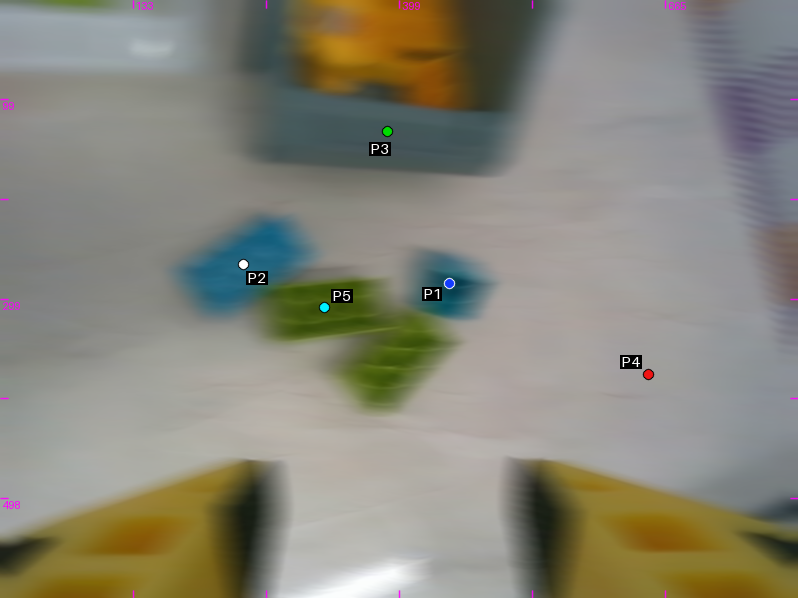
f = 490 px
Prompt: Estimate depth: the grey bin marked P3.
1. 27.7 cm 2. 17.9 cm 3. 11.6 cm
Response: 1

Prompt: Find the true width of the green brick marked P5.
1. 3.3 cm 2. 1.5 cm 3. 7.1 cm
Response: 1

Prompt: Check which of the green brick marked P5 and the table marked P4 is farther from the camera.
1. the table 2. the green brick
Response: 1

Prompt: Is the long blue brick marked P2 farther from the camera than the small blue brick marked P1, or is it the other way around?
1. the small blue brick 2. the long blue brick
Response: 1

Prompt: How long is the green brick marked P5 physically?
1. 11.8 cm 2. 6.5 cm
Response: 2

